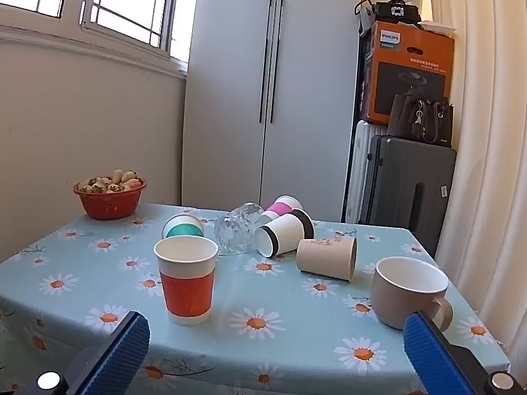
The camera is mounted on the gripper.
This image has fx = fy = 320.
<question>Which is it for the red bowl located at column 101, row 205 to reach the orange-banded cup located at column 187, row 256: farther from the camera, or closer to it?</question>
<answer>Closer</answer>
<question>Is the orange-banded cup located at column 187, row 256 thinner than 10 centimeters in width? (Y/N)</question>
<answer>Y</answer>
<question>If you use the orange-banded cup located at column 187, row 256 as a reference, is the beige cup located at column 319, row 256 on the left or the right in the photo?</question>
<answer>Right</answer>
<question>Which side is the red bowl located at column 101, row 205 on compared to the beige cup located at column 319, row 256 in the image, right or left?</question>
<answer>Left</answer>
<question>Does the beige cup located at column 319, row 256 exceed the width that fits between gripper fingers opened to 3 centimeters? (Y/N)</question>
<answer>Y</answer>
